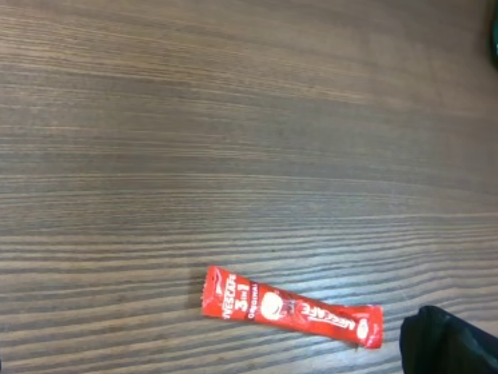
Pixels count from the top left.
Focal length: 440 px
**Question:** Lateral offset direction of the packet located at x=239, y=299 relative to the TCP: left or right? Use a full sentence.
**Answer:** To bring the tool in line with the packet located at x=239, y=299, nudge it right.

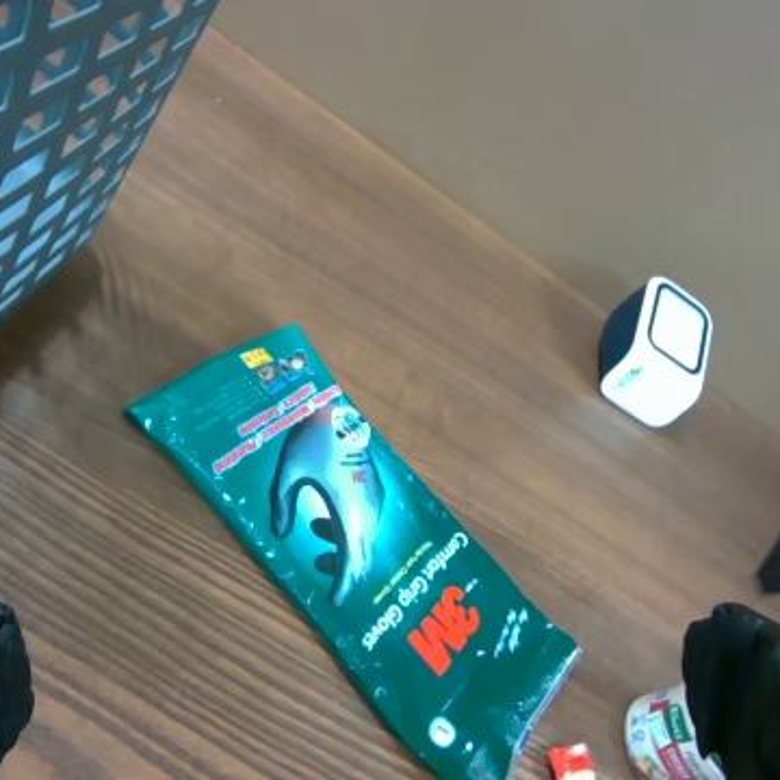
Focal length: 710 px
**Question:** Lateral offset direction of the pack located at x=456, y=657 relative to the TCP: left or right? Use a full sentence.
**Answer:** To bring the tool in line with the pack located at x=456, y=657, nudge it right.

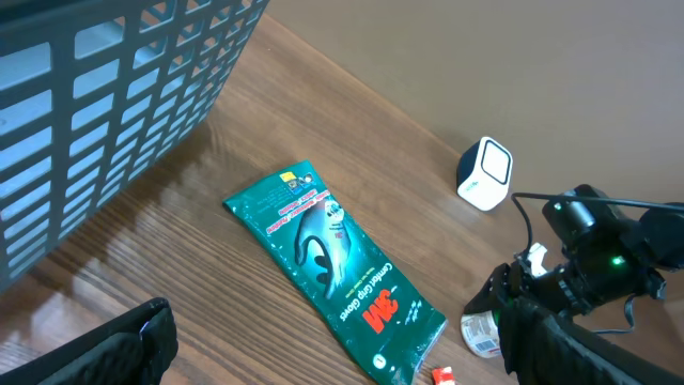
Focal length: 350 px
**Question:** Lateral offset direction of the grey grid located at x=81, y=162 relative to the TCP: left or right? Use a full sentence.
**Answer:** To bring the tool in line with the grey grid located at x=81, y=162, nudge it left.

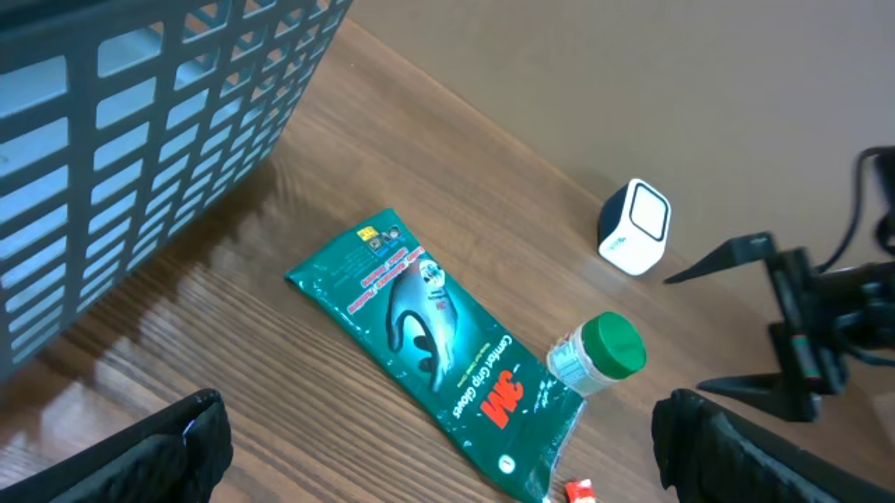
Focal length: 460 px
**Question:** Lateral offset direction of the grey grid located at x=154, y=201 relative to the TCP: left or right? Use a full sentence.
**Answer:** To bring the tool in line with the grey grid located at x=154, y=201, nudge it left.

